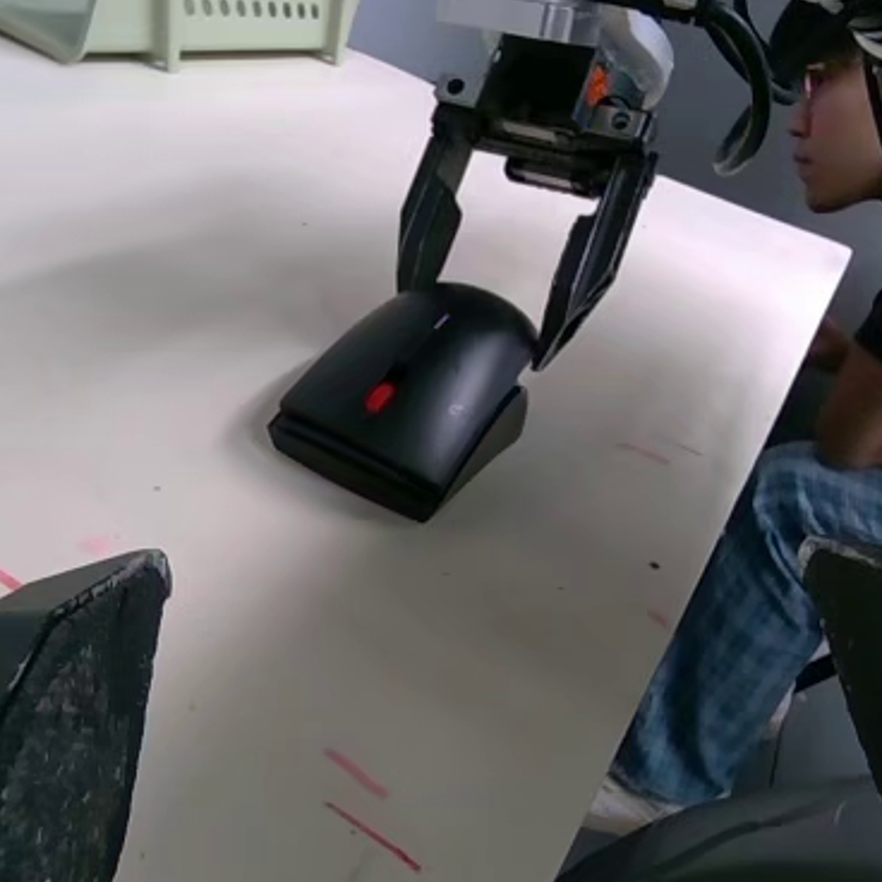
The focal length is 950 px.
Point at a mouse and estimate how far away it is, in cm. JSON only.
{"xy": [411, 403], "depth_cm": 27.5}
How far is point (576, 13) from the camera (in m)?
0.255
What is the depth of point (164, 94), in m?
0.562
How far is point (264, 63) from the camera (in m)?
0.711
